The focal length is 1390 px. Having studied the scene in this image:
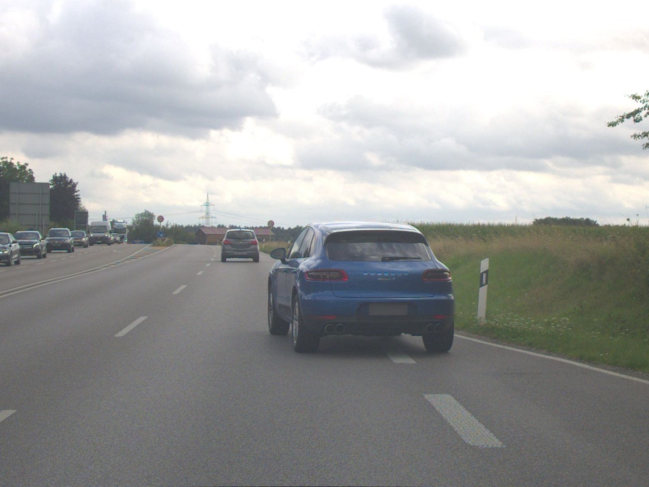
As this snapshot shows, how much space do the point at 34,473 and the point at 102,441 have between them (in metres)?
1.23

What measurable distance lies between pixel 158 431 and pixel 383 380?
3.90 m

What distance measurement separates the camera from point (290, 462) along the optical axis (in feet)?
29.6

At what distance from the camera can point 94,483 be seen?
8.25m

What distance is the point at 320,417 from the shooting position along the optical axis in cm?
1113

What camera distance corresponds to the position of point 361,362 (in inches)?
619

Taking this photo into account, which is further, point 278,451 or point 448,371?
point 448,371

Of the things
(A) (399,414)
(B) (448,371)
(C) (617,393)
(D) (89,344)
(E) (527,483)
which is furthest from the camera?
(D) (89,344)

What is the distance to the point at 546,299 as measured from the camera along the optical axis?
2721 centimetres

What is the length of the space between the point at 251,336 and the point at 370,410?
7.61m

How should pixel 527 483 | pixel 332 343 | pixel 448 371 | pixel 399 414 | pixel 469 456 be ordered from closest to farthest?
pixel 527 483, pixel 469 456, pixel 399 414, pixel 448 371, pixel 332 343

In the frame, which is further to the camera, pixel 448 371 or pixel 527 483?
pixel 448 371

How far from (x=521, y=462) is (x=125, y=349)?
343 inches

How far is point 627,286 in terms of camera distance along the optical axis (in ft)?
81.2

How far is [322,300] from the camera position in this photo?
15.8 meters

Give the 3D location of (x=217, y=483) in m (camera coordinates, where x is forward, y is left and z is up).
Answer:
(8.24, 0.64, -1.42)

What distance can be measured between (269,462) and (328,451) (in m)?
0.60

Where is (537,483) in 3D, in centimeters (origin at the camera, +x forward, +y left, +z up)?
(833, -127, -143)

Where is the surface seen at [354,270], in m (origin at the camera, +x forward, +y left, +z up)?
(15.62, -0.34, -0.30)

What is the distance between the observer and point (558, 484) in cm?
831

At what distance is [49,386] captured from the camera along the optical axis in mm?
13164

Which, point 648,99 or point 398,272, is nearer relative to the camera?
point 398,272

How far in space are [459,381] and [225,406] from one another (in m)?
3.08
